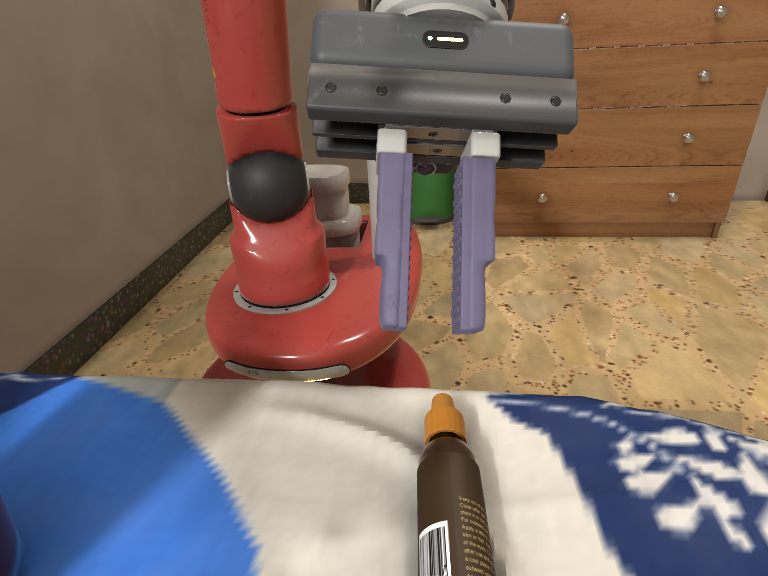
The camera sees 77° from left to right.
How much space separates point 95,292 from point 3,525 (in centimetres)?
133.2

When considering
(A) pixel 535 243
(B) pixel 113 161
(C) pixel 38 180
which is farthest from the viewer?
(A) pixel 535 243

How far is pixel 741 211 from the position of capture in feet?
6.702

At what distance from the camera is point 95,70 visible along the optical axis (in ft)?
4.364

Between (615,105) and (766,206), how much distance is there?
1.025m

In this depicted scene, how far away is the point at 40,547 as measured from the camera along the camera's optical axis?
0.205m

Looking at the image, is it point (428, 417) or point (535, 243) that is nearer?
point (428, 417)

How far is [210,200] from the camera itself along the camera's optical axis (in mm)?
2008

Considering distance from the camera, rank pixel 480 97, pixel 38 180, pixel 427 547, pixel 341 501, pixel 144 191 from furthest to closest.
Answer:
pixel 144 191 > pixel 38 180 > pixel 341 501 > pixel 480 97 > pixel 427 547

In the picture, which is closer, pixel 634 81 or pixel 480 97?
pixel 480 97

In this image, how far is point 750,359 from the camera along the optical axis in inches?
46.88

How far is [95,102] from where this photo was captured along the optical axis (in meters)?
1.332

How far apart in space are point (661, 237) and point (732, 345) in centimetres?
71.3

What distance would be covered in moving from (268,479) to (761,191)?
2.614 meters

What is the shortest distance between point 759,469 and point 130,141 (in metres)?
1.670

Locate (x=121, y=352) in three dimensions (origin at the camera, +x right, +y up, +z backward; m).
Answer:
(-0.725, -0.178, -1.332)

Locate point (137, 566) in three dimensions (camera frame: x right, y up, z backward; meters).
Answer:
(-0.100, -0.113, -0.196)

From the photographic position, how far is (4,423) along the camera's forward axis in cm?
27.4

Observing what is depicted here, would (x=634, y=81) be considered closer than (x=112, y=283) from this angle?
No

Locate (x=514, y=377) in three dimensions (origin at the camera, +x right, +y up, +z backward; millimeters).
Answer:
(317, -217, -1169)

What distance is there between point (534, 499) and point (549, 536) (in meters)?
0.017

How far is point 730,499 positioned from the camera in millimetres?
209

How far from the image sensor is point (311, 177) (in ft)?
2.892
